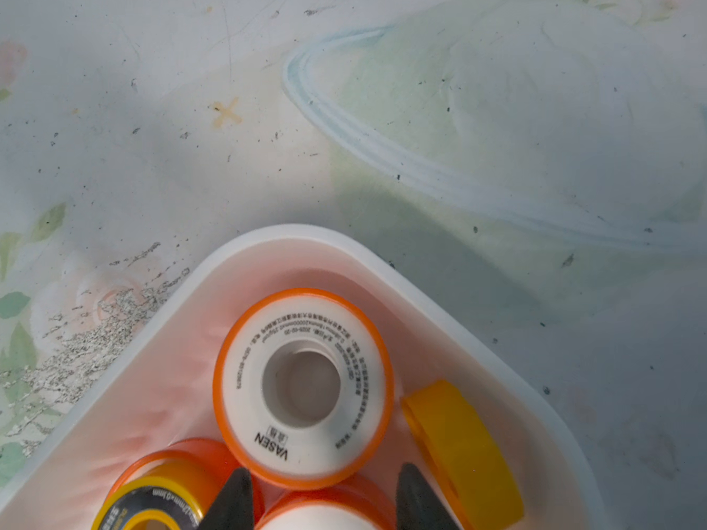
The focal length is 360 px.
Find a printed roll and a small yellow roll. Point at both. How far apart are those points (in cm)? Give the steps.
Printed roll: at (318, 442), depth ≈ 13.3 cm
Small yellow roll: at (455, 442), depth ≈ 12.7 cm
Gap across the image ≈ 4.9 cm
Depth gap = 13.3 - 12.7 = 0.6 cm
Total distance = √(gap across the image² + depth gap²) = √(4.9² + 0.6²) = 4.9 cm
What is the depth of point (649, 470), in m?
0.161
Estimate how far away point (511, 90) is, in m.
0.212
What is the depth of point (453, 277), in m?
0.192
